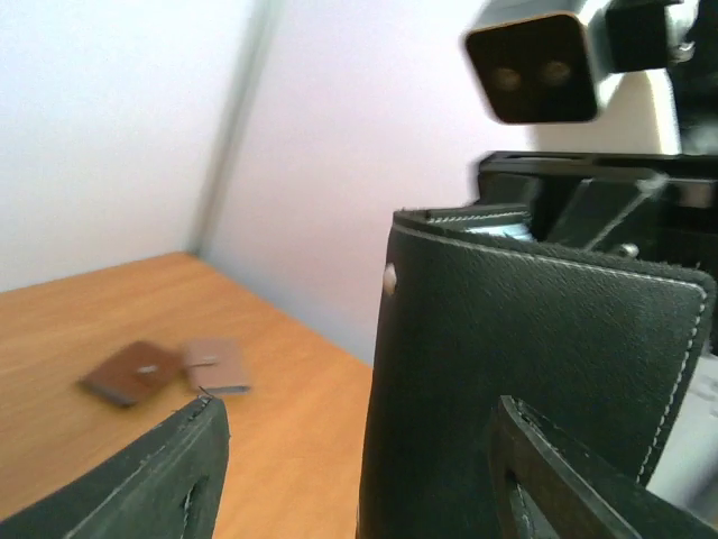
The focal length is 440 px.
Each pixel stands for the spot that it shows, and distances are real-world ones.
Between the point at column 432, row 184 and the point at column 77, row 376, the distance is 58.2 centimetres.
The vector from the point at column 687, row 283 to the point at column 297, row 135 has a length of 78.9 centimetres.
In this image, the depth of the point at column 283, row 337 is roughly 78.1 centimetres.
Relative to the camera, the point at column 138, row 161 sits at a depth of 72.1 centimetres.
